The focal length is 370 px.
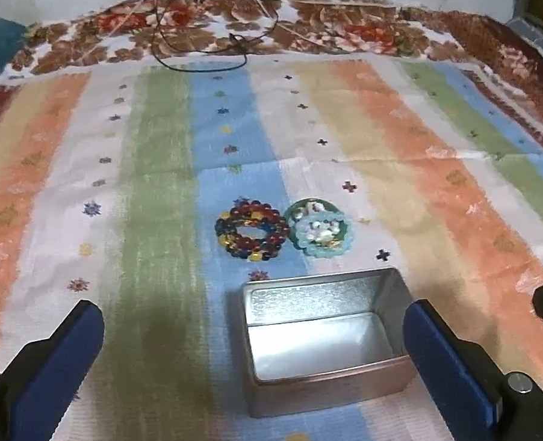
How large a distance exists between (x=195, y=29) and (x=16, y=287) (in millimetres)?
808

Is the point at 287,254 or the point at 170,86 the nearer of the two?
the point at 287,254

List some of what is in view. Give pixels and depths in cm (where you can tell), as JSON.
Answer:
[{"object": "pale green bead ring", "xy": [321, 228]}, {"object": "striped cloth", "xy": [151, 239], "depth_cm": 40.2}, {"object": "dark bead ring", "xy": [251, 230]}, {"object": "tin box", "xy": [322, 341], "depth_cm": 32.8}]

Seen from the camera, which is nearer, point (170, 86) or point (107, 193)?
point (107, 193)

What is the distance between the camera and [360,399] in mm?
280

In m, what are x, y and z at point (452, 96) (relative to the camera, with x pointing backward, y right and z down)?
(-0.754, 0.425, -0.282)

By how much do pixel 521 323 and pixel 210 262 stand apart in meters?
0.358

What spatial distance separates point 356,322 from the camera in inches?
13.51

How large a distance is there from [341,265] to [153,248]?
0.208 metres

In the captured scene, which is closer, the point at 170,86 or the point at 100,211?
the point at 100,211

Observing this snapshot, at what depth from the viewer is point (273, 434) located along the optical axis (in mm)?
259

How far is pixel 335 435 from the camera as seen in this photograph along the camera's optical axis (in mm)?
258

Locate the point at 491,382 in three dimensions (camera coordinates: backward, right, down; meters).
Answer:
(-0.071, 0.053, 0.039)

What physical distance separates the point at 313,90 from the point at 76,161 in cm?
45.6

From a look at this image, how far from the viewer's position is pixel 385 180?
1.653 ft

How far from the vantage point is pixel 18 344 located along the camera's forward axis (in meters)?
0.282

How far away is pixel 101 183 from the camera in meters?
0.462

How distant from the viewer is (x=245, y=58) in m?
0.794
